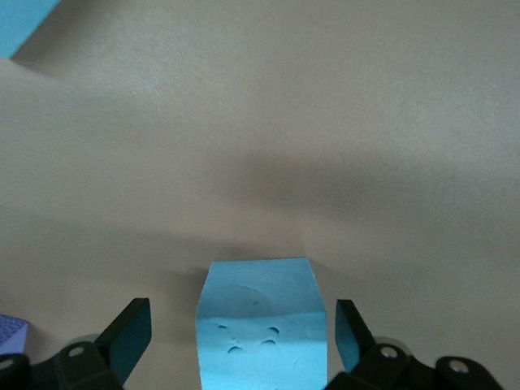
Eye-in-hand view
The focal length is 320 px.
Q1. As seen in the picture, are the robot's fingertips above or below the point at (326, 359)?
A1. In the picture, the robot's fingertips are above the point at (326, 359).

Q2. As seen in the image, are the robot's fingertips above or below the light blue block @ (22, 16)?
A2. In the image, the robot's fingertips are below the light blue block @ (22, 16).

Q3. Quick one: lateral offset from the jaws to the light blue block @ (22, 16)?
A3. I'd say 108 mm left.

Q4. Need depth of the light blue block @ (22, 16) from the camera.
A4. Roughly 155 mm from the viewpoint.

